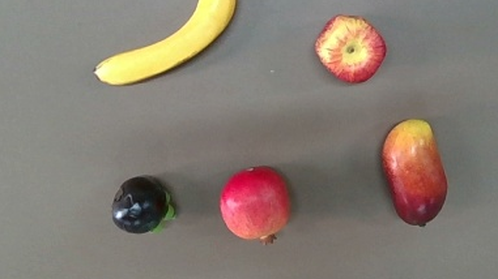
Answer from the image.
### Starting a slow upward pan at the bottom of the picture, which would a viewer see before the other: the small dark fruit at (141,205) or the apple?
the small dark fruit

### An instruction says 'move ___ from the apple to reach the small dark fruit at (141,205)' in the camera's view. Which word would make it wrong, left or right?
right

### In an upside-down mirrored copy of this picture, flipped only top to bottom, which half holds the red-yellow mango: left or right?
right

### If a wiper moved rightward across the whole photo, which would it pass later, the red pomegranate or the apple?
the apple

### If the photo is rotated 180 degrees, on which side of the red pomegranate does the small dark fruit at (141,205) appear, left or right?
right

### Measuring horizontal pixel position from the image's left edge, is the banana farther from that edge than the red-yellow mango?
no

